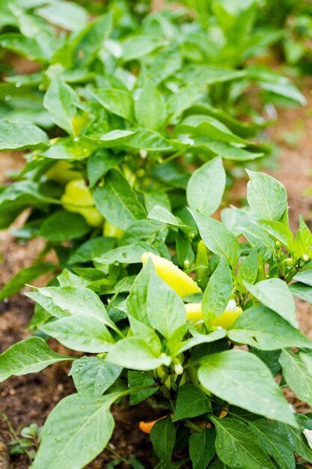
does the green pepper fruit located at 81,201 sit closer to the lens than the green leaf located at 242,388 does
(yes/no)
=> no
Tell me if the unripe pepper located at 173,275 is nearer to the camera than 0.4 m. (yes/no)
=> no
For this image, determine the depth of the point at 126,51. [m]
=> Its depth is about 1.38 m.
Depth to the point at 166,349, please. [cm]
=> I'd estimate 83 cm.
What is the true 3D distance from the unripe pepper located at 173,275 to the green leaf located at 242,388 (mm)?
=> About 181 mm, straight-line.
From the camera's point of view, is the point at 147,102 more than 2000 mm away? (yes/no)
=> no
